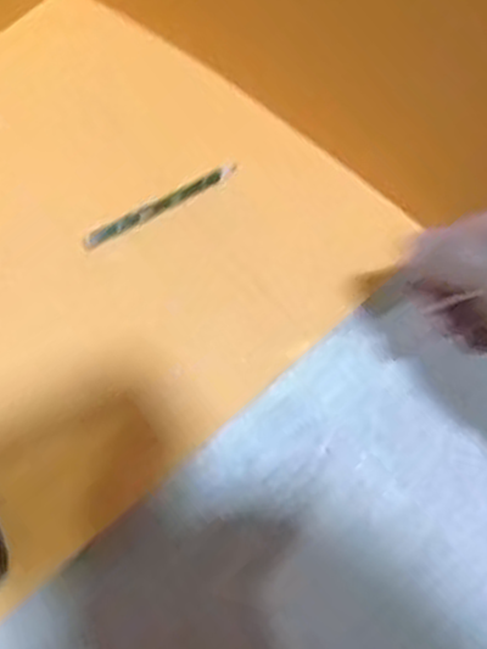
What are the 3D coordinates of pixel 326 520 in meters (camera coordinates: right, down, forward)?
(0.047, 0.112, 0.579)

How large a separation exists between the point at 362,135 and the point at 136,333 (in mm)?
181

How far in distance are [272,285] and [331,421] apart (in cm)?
8.9

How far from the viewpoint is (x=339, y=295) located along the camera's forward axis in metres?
0.585

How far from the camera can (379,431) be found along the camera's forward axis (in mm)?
593

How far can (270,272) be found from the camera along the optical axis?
0.588 m

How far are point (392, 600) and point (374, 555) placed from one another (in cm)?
2.6

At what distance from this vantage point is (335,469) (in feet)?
1.921

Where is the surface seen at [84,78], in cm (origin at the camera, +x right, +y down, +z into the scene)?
(-10.1, -15.7, 59.2)

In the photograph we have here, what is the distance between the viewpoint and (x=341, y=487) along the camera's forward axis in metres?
0.583

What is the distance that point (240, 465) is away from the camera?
0.580m

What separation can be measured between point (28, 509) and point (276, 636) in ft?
0.518

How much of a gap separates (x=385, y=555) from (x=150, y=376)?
6.65 inches

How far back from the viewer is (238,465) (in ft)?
1.901

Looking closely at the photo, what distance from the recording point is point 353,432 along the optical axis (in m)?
0.591

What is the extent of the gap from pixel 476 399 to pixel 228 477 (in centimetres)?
15.8

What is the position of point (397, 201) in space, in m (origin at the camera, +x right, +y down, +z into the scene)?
(0.094, -0.076, 0.592)

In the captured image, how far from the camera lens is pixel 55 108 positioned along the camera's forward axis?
0.586m
